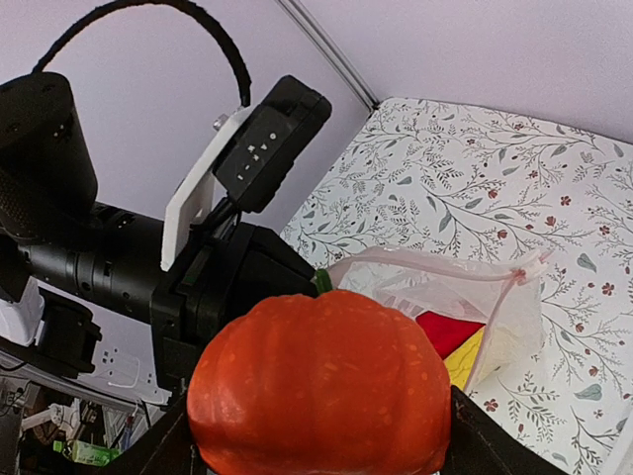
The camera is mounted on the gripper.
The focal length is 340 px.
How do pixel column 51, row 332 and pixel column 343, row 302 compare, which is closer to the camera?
Pixel column 343, row 302
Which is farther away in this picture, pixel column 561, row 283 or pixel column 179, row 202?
Pixel column 561, row 283
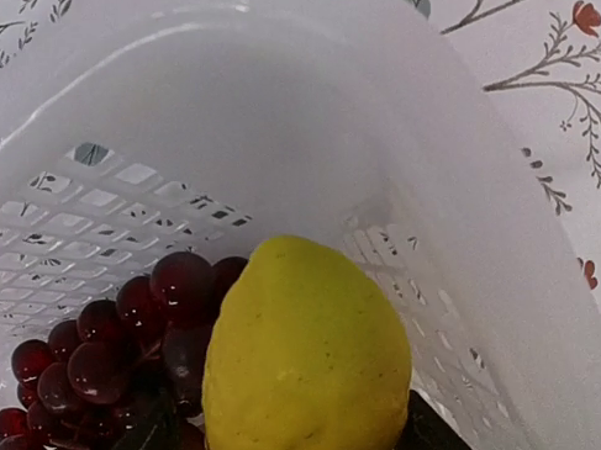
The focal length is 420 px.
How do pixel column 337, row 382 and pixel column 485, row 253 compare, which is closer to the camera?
Pixel column 337, row 382
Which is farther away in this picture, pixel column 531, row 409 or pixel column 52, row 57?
Pixel column 52, row 57
